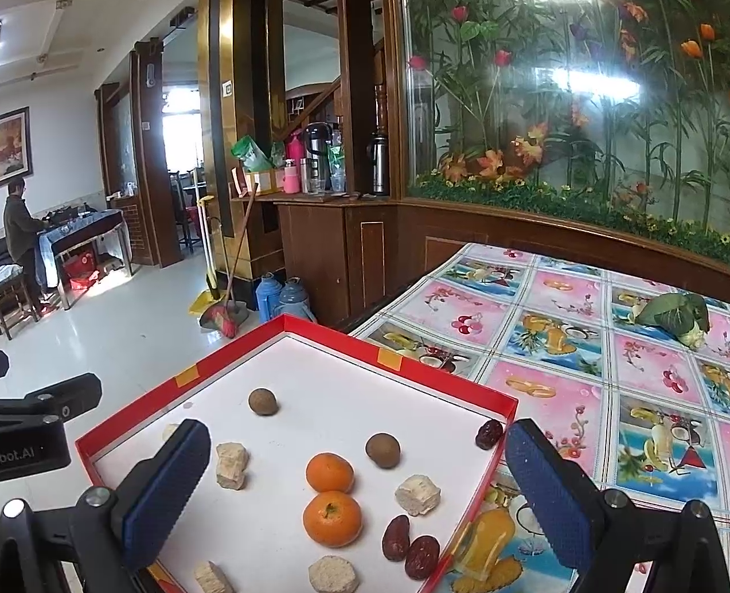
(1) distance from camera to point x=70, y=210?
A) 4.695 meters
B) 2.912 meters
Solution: B
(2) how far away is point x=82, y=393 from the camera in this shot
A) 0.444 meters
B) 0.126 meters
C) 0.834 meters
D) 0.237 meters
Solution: B
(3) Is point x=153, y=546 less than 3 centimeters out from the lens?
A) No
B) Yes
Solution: A
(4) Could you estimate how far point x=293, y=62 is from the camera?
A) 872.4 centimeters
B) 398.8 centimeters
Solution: B
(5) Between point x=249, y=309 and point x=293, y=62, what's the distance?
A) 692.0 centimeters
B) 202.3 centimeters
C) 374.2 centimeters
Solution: C
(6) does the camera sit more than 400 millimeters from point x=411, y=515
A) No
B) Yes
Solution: A
